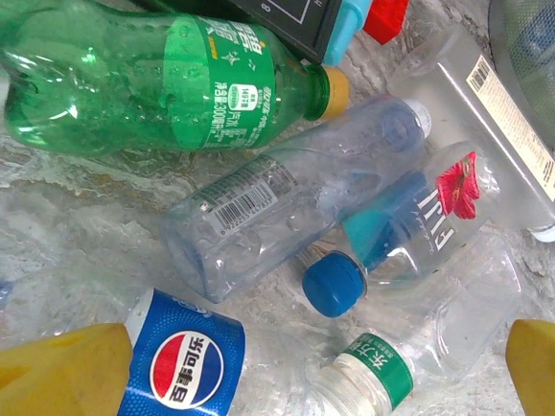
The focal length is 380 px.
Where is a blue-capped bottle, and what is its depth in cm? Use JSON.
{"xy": [404, 234], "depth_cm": 20.7}
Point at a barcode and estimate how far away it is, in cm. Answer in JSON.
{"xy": [235, 213], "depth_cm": 15.7}
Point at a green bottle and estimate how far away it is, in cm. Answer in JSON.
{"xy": [107, 80], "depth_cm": 13.3}
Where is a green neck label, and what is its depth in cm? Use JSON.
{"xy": [369, 349], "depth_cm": 20.3}
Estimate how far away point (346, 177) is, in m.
0.193
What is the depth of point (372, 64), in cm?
29.1
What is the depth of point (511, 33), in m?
0.369
